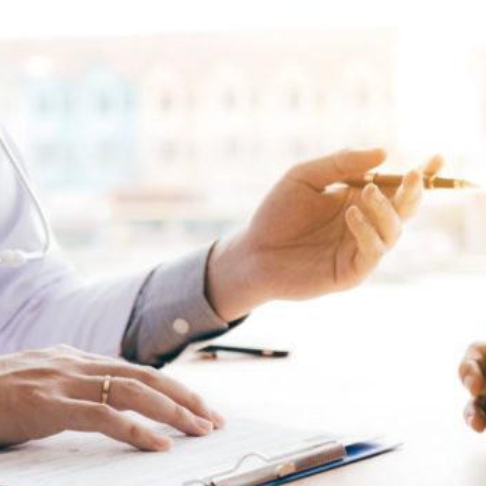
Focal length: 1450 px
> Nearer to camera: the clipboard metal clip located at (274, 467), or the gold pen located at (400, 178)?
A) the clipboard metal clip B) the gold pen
A
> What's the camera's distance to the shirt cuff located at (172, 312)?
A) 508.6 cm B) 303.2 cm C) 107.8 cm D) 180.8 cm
C
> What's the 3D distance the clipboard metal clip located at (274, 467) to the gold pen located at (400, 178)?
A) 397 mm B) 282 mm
B
